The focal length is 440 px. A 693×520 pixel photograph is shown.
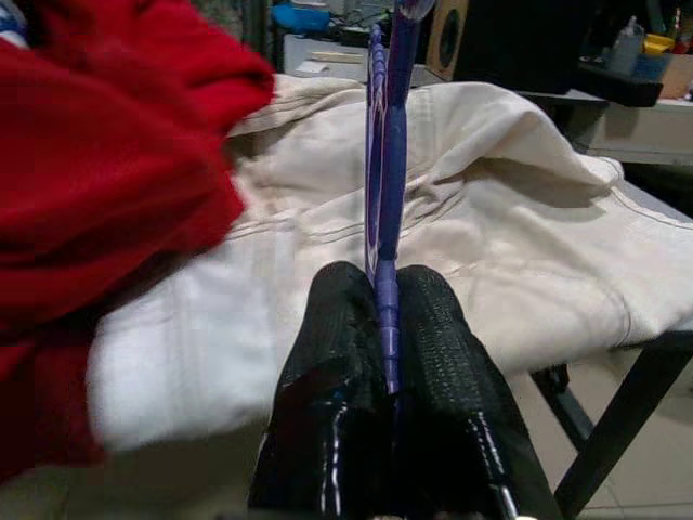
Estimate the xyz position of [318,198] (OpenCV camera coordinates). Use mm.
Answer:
(-14, -39, 320)

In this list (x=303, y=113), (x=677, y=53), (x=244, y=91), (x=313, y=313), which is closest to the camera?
(x=313, y=313)

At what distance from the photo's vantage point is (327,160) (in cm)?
33.1

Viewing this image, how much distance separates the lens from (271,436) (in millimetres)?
61

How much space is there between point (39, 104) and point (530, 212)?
0.286 meters

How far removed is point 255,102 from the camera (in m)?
0.324

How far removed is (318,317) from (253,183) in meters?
0.266

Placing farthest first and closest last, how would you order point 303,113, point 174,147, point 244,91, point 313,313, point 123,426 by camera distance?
point 303,113, point 244,91, point 174,147, point 123,426, point 313,313

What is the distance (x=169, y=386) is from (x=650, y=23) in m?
1.308

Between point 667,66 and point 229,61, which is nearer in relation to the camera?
point 229,61

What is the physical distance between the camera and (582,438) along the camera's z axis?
18.37 inches

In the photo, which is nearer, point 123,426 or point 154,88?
point 123,426

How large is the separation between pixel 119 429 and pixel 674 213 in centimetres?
48.4

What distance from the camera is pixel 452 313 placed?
2.89 inches

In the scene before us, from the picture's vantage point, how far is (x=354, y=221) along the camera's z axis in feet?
0.941

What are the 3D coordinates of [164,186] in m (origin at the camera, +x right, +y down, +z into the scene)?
(-0.074, -0.028, 0.188)

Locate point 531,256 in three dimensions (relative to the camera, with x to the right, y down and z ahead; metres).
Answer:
(0.121, 0.002, 0.274)

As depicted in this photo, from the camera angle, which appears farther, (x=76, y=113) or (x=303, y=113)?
(x=303, y=113)

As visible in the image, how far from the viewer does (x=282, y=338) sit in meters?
0.177

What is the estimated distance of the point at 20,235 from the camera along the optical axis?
15.5 centimetres

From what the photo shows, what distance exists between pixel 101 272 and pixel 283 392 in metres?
0.151

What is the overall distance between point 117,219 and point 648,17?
4.222 ft

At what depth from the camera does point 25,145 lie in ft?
0.524
